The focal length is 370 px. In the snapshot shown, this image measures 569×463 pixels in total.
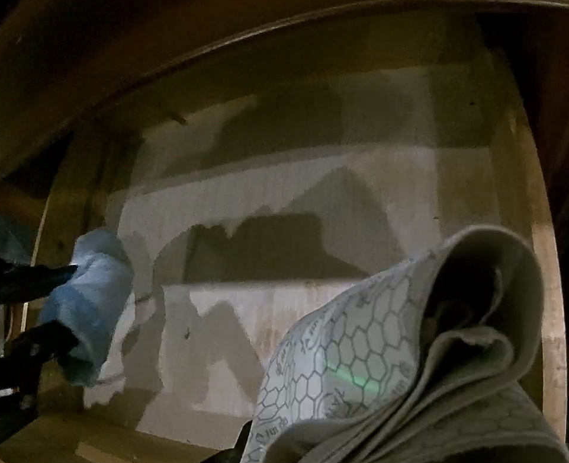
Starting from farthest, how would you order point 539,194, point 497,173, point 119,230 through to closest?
point 119,230, point 497,173, point 539,194

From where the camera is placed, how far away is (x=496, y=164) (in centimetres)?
18.6

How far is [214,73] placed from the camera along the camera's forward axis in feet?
0.907

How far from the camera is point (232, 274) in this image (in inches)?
9.83

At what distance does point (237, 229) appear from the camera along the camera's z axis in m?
0.262

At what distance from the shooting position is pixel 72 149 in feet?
1.015

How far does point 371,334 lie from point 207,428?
0.207 meters

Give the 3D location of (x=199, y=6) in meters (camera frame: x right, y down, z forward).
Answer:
(-0.031, -0.076, 0.104)

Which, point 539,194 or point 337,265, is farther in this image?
point 337,265

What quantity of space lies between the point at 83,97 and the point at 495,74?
0.655 feet

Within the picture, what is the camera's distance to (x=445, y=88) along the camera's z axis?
23.6cm

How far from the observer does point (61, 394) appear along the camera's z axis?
0.263 metres

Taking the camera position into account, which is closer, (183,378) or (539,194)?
(539,194)

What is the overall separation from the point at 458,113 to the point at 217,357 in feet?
0.768

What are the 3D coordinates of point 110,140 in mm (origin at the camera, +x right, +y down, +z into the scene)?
(-188, -103, 354)

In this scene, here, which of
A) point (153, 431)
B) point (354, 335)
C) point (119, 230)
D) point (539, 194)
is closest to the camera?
point (354, 335)

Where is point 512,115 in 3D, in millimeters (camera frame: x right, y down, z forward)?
(101, -59, 140)

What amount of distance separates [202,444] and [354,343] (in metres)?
0.208

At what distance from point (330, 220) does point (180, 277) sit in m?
0.121

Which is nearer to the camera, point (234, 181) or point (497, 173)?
point (497, 173)

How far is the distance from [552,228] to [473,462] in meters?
0.104

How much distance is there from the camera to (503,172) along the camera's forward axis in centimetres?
16.4

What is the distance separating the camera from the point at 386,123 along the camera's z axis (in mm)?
243
